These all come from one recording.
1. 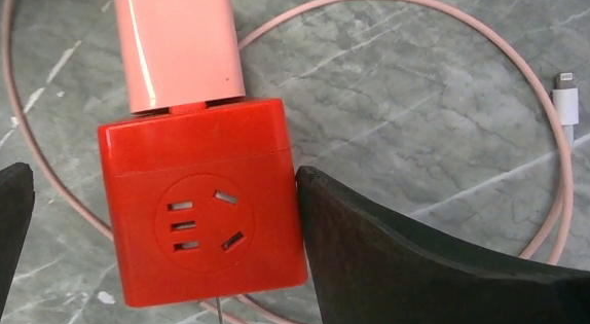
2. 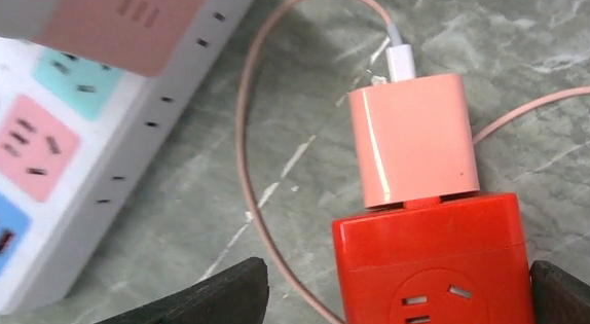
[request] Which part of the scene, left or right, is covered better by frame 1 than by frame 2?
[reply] Right.
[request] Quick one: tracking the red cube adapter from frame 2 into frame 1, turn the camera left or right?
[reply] Left.
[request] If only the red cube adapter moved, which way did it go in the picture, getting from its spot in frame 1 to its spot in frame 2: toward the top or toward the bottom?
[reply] Toward the bottom.
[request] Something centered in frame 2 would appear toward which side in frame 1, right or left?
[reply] Left.
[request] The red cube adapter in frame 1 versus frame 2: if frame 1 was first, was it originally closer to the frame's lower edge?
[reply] No.
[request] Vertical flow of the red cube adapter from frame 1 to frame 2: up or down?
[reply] Down.
